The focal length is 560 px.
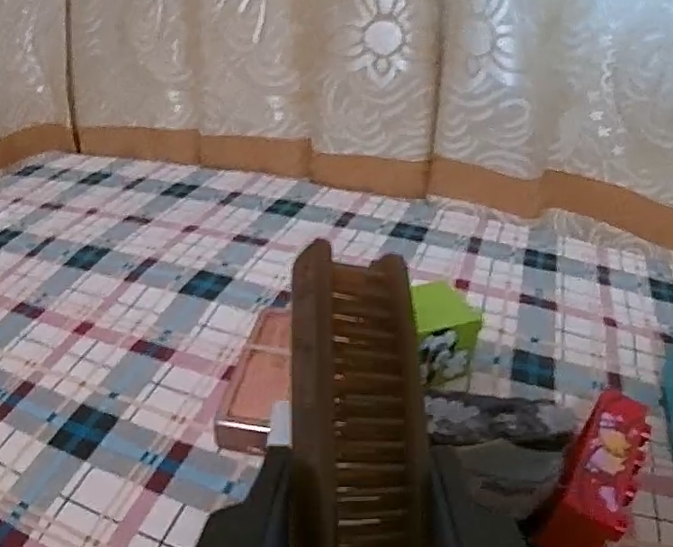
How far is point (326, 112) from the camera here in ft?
1.238

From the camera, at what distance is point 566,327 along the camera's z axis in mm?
266

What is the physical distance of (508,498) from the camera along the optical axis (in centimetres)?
14.5

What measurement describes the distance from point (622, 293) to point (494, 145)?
126 millimetres

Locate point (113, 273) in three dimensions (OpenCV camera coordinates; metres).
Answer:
(-0.123, -0.002, 0.286)

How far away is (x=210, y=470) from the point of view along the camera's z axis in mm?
181

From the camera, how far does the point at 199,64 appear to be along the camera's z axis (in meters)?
0.387

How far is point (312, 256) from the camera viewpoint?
115 millimetres

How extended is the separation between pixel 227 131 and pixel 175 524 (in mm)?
315

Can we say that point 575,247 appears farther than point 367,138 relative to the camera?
No

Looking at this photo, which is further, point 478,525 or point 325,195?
point 325,195

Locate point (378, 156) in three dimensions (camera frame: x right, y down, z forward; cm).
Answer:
(2.9, -8.2, 38.1)

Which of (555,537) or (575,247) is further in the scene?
(575,247)

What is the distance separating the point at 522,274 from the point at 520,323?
0.051 metres

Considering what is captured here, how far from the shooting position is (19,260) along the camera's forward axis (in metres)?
0.298

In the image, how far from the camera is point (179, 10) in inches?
14.42

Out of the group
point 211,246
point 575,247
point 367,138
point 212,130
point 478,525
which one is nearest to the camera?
point 478,525

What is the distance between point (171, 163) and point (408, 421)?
1.253 ft

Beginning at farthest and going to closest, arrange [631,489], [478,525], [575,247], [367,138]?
[367,138]
[575,247]
[631,489]
[478,525]

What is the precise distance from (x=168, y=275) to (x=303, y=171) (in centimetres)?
15.9

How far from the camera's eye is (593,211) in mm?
368

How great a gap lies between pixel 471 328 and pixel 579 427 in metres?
0.062

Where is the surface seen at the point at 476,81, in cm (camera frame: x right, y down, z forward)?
(8.7, -12.3, 32.7)
